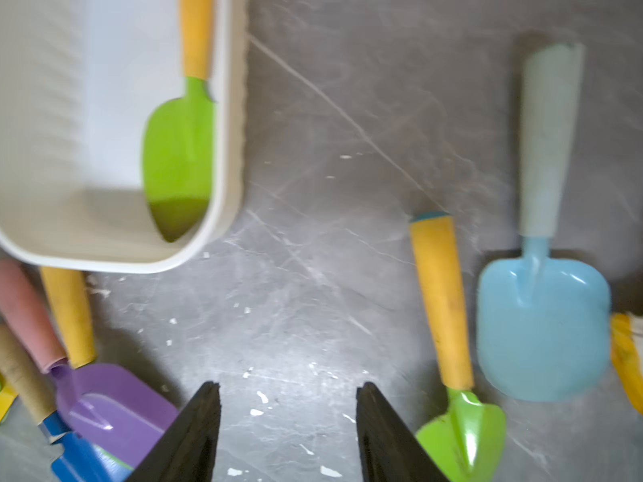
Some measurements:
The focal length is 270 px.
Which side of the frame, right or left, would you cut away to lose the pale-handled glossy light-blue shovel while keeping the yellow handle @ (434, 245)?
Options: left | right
right
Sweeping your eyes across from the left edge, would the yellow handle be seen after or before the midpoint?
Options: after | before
after
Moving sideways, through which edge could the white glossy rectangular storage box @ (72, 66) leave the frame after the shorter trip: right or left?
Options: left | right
left
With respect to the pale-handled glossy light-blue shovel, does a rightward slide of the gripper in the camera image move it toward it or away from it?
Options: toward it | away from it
toward it
